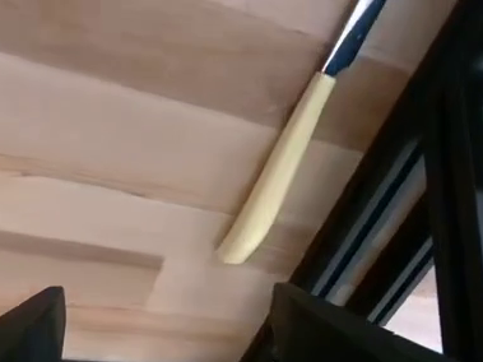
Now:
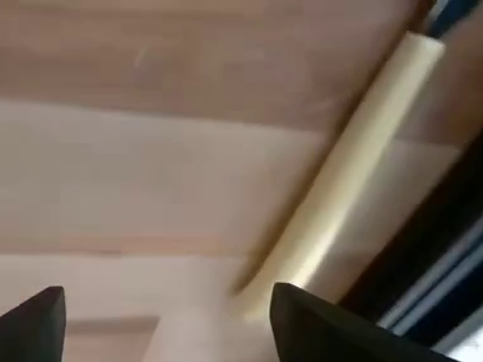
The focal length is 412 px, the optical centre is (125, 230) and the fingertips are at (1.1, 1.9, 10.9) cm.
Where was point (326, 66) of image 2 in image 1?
[275, 84]
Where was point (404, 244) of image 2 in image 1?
[328, 225]
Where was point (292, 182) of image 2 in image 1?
[254, 161]
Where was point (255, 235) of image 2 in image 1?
[230, 198]
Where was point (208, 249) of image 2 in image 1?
[199, 203]
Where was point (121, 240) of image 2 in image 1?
[146, 184]
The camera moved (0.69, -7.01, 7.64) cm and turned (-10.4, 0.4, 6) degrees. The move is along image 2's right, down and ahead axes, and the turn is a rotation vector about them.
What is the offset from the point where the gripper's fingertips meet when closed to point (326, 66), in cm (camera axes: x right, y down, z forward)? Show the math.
Match in image 1: (275, 84)
Lens distortion: small
Without the rotation = (275, 84) rotated by (10.4, -0.4, -6) degrees = (264, -23)
Shift in y = -23 - 66 = -89 px
Pixels from centre = -23 - 230 = -253 px
Depth = (focal length * move down - pixels from centre * move ahead) / shift = (412 * (-7.01) - (-253) * 7.64) / (-89) = (-2888.12 - (-1932.92)) / (-89) = -955.2 / (-89) = 10.7 cm
Right of the camera = (x - centre x) * depth / focal length = (326 - 125) * 10.7 / 412 = 5.2 cm
Down from the camera = (y - centre y) * depth / focal length = (66 - 230) * 10.7 / 412 = -4.3 cm
From the fingertips = (right, down, depth) - fingertips = (5.2, -4.3, 10.7) - (1.1, 1.9, 10.9) = (4.1, -6.2, -0.2) cm
Would closing now pinch that exact spot? no
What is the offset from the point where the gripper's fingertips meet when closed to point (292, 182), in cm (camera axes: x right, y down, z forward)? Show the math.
Match in image 1: (254, 161)
Lens distortion: small
Without the rotation = (254, 161) rotated by (10.4, -0.4, -6) degrees = (245, 67)
Shift in y = 67 - 182 = -115 px
Pixels from centre = 67 - 230 = -163 px
Depth = (focal length * move down - pixels from centre * move ahead) / shift = (412 * (-7.01) - (-163) * 7.64) / (-115) = (-2888.12 - (-1245.32)) / (-115) = -1642.8 / (-115) = 14.3 cm
Right of the camera = (x - centre x) * depth / focal length = (292 - 125) * 14.3 / 412 = 5.8 cm
Down from the camera = (y - centre y) * depth / focal length = (182 - 230) * 14.3 / 412 = -1.7 cm
From the fingertips = (right, down, depth) - fingertips = (5.8, -1.7, 14.3) - (1.1, 1.9, 10.9) = (4.7, -3.6, 3.4) cm
Would closing now pinch that exact spot? no
